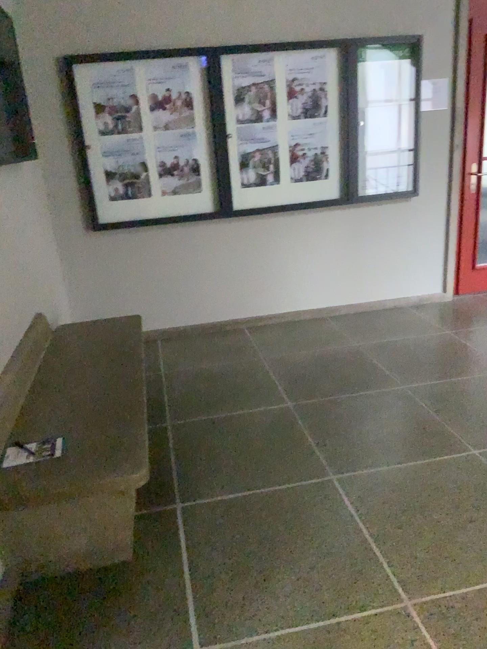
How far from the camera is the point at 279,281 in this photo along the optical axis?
4258 mm

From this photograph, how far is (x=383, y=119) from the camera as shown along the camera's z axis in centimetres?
401

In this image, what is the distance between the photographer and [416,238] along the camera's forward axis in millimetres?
4359

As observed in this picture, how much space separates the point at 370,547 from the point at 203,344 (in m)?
2.26

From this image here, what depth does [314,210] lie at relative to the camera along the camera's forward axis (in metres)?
4.13

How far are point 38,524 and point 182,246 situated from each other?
8.24 ft

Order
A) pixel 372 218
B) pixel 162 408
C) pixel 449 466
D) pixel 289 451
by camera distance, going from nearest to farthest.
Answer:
pixel 449 466, pixel 289 451, pixel 162 408, pixel 372 218

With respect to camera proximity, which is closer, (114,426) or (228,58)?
(114,426)

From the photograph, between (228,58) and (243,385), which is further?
(228,58)

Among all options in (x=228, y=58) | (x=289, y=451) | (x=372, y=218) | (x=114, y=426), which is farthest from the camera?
(x=372, y=218)

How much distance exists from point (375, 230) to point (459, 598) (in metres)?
3.04

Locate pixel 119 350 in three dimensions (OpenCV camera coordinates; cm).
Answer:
(-63, 17, 276)

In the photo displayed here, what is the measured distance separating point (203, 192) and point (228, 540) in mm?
2568

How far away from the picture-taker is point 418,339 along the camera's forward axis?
3760 millimetres

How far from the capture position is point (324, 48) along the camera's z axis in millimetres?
3783

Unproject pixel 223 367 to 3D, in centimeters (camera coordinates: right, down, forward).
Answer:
(-13, 33, 356)

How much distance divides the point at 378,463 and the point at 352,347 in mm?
1385

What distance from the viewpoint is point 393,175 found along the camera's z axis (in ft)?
13.6

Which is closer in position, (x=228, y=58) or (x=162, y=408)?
(x=162, y=408)

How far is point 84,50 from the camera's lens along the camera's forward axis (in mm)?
3508

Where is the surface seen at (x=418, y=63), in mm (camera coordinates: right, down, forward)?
(1280, -1847, 3932)

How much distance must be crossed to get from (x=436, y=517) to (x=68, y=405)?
59.6 inches

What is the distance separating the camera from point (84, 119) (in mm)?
3613
